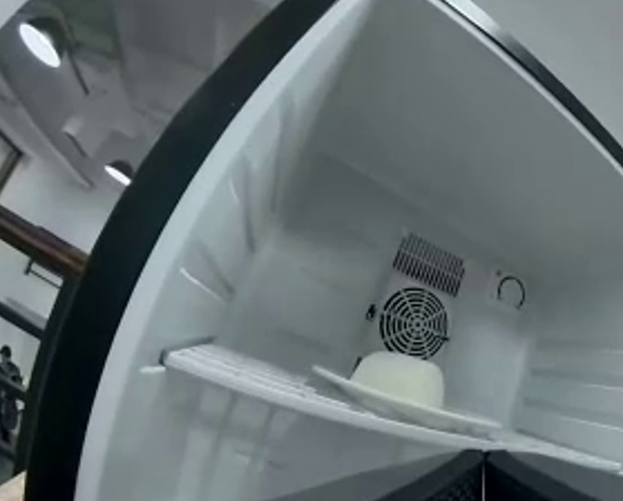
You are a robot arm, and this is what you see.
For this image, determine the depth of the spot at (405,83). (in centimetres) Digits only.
24.7
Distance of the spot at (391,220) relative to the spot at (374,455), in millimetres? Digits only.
255
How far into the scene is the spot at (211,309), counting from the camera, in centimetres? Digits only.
22.7
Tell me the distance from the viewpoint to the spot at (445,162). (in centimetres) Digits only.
30.0
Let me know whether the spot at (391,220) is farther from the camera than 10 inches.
Yes
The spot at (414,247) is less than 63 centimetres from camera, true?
Yes
